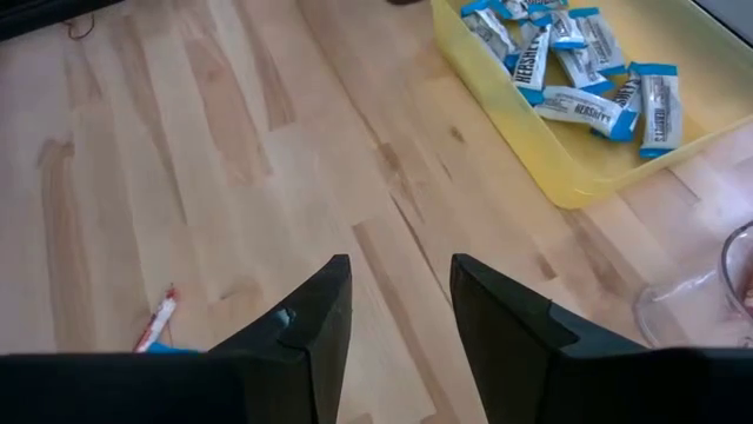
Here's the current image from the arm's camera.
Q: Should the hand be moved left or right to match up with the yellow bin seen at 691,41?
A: right
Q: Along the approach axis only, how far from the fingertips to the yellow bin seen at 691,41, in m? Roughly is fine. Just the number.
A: 0.27
